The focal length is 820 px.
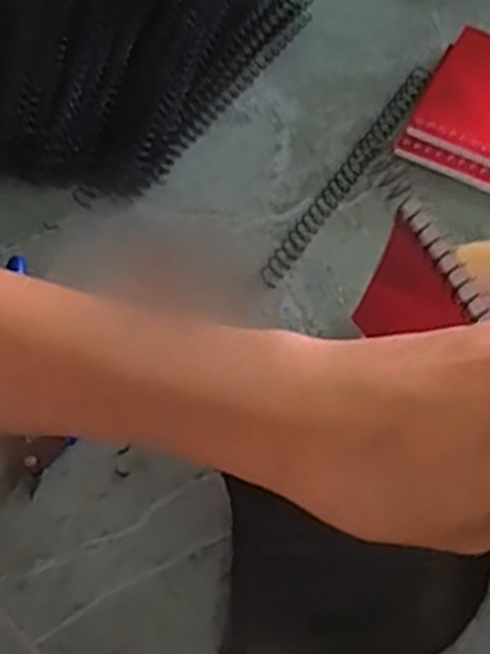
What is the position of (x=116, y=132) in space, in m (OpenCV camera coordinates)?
(-0.067, -0.103, 0.445)

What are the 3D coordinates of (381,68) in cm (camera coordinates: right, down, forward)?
(8.1, -15.1, 48.3)

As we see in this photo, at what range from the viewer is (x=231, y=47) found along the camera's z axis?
0.483 m

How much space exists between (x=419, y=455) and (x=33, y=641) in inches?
9.18

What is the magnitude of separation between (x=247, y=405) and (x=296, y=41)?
0.335m

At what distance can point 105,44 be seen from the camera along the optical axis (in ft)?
1.519

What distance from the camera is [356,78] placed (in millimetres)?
481

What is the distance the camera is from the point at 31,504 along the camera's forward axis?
38.4 cm

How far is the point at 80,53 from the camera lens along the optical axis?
0.454 meters

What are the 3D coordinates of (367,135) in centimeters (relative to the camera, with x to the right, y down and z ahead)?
(6.9, -10.7, 46.0)

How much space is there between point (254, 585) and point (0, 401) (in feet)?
0.473

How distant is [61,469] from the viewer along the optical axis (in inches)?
15.35

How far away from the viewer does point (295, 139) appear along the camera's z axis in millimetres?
466

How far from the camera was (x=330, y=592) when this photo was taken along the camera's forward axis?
1.081ft

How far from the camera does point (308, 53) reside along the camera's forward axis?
1.619 ft
